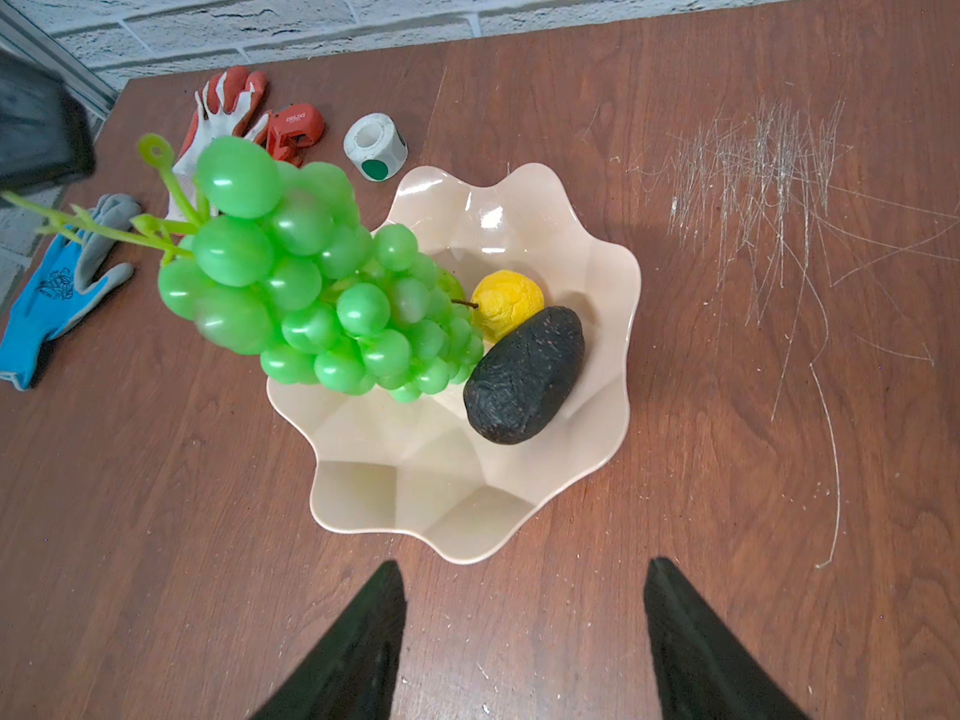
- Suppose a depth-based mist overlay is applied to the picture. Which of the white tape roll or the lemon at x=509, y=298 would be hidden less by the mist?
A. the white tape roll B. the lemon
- B
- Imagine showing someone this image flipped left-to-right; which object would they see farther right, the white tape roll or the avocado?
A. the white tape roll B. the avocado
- A
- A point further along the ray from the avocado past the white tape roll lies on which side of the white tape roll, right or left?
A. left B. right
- A
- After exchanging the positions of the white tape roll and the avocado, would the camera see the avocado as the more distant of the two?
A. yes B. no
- A
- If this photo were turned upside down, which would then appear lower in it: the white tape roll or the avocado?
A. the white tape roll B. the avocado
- A
